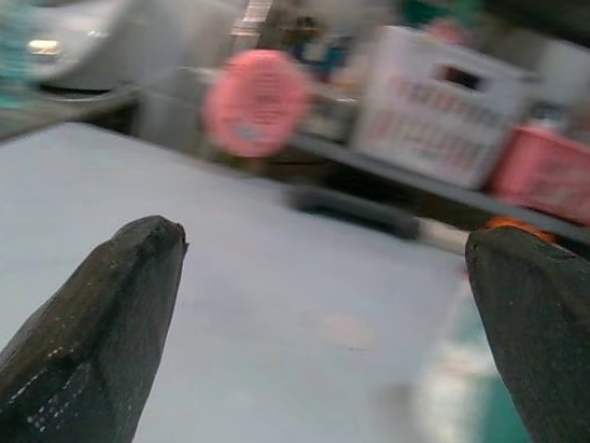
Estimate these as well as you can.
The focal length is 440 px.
how far is pixel (339, 330) from pixel (363, 23) in real life
In cm, please. 73.5
How far does pixel (102, 280) sit from pixel (434, 439), in cm? 27.3
Which is the far one, pixel (339, 330) or pixel (558, 363)? pixel (339, 330)
Estimate the true distance between pixel (553, 335) and pixel (444, 2). In cm, please. 96.0
Quick one: pixel (444, 2) or pixel (553, 335), which is farther out from the camera? pixel (444, 2)
If you measured from the camera, would pixel (363, 23) or pixel (102, 280) be closer? pixel (102, 280)
If I'm looking through this camera, how far away is pixel (434, 439), in cm? 28.0
